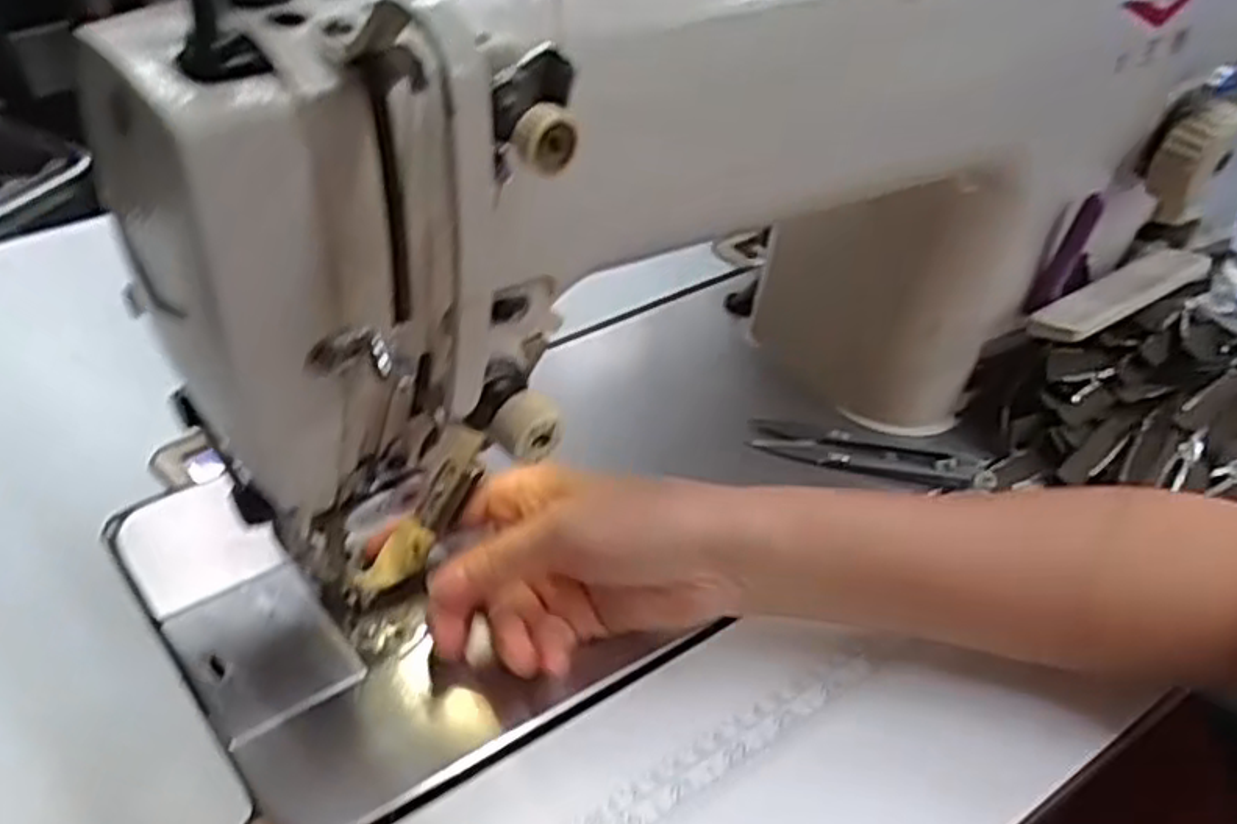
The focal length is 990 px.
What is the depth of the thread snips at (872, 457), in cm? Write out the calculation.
Edges: (751, 434), (994, 480)
Real size ≈ 11.4 cm
Size in the image = √((994 − 751)² + (480 − 434)²) = 247 px
Depth = focal length × real size / size in the image = 990 × 11.4 / 247 = 45.7 cm
